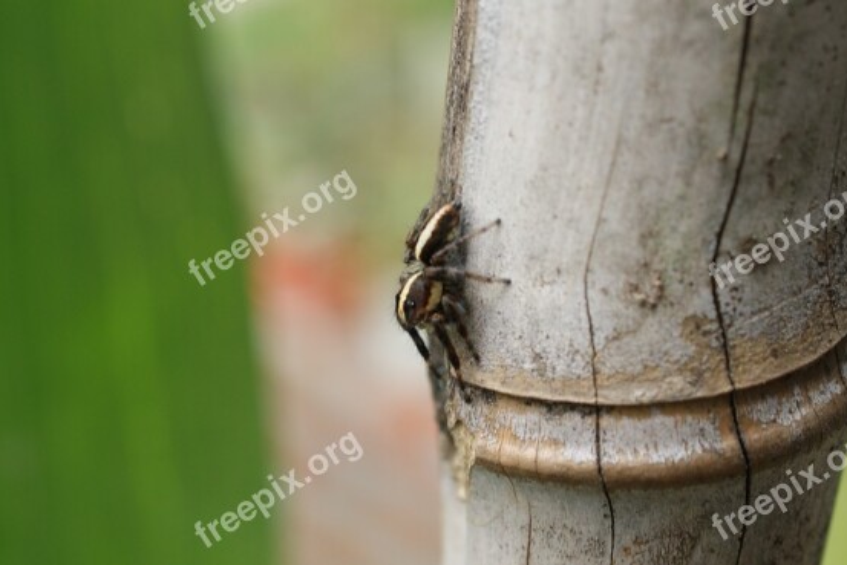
### I'm about to grab the jumping spider @ (438,284). How wide is it?
about 7 mm

### I'm curious how long the jumping spider @ (438,284) is.
about 12 mm

### How far into the scene is the jumping spider @ (438,284), counting from the camera?
about 131 mm

